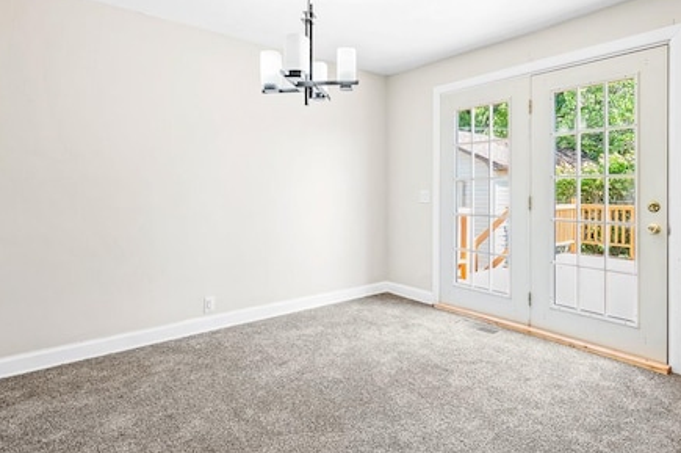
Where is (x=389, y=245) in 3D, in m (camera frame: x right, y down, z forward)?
(0.58, 0.20, 5.16)

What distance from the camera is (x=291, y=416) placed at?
249 cm

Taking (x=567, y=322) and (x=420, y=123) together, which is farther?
(x=420, y=123)

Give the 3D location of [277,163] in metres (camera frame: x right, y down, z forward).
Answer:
(-0.58, -0.61, 4.30)

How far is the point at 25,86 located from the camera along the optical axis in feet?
10.1

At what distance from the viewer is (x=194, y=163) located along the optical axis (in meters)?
3.80

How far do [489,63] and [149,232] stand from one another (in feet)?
10.6

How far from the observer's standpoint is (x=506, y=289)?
3.90 meters

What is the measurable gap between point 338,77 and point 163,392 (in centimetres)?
212

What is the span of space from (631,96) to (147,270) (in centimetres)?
381

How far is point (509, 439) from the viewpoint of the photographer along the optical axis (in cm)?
216

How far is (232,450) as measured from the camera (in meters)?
2.20

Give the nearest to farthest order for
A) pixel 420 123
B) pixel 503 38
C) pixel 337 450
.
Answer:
pixel 337 450, pixel 503 38, pixel 420 123

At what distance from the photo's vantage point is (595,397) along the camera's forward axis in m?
2.52

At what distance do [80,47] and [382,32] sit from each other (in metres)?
2.23

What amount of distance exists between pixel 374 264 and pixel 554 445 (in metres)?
3.13

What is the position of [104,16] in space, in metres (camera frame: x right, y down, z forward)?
(-1.69, -1.53, 3.31)

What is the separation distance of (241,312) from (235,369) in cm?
103

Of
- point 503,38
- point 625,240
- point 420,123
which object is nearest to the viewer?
point 625,240

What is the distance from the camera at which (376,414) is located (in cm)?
246

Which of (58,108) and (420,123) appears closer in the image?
(58,108)

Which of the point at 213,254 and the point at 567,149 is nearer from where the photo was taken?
the point at 567,149

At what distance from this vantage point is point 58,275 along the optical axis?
10.8ft
